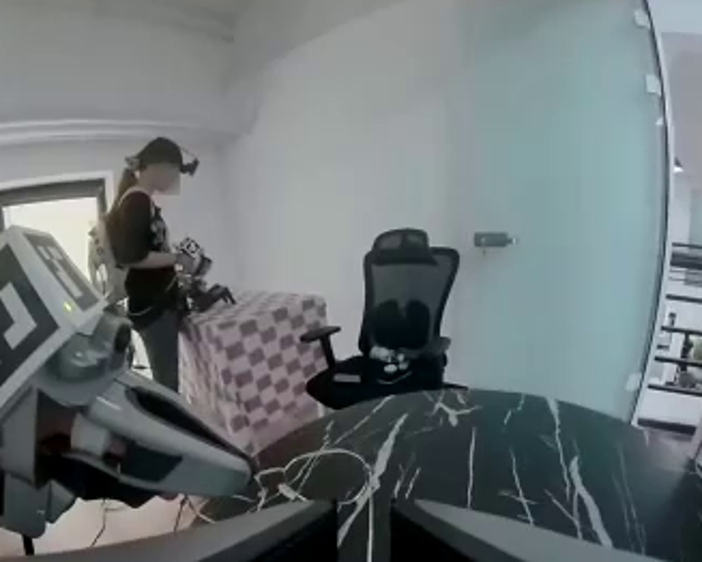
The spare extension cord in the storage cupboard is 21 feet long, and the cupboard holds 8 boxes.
Q: The spot at <147, 262> and the point at <514, 237>: distance in feet? Format: JSON
A: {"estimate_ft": 5.8}
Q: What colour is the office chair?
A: Black
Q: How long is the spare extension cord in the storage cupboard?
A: 21 feet
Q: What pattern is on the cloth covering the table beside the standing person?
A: It has a checkered pattern of light and darker squares.
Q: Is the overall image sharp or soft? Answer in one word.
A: Soft
